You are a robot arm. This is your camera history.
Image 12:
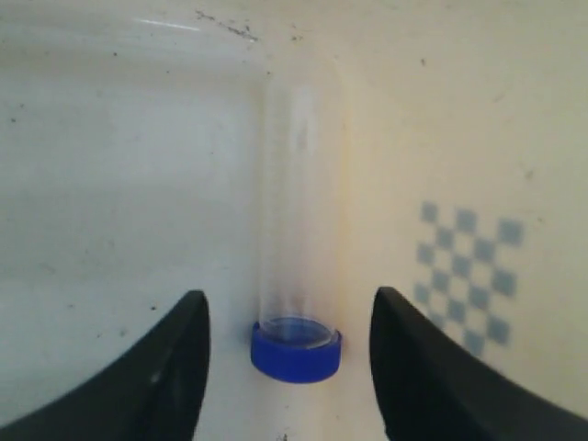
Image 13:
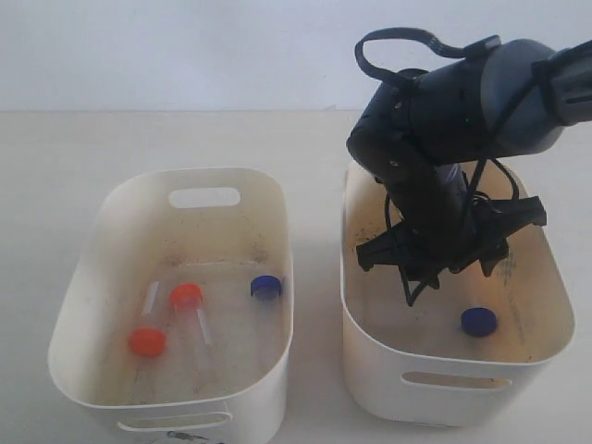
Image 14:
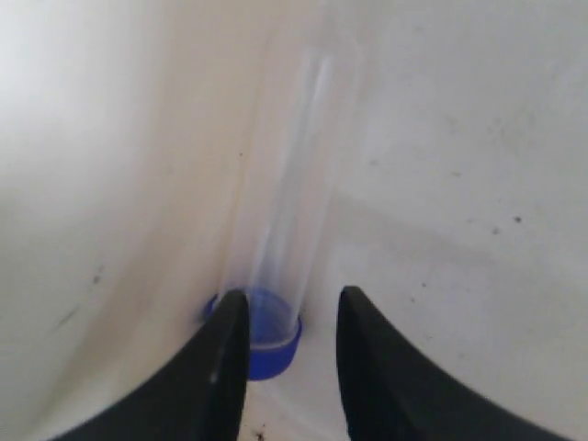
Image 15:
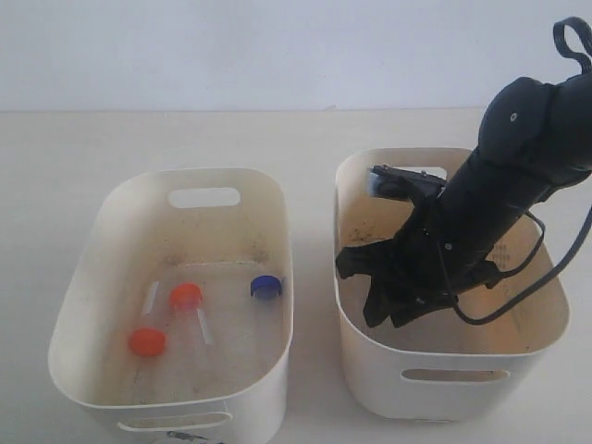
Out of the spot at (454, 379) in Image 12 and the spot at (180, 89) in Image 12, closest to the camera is the spot at (454, 379) in Image 12.
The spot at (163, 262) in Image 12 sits 16.6 cm from the camera.
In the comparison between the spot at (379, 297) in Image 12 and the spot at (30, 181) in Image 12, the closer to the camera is the spot at (379, 297) in Image 12.
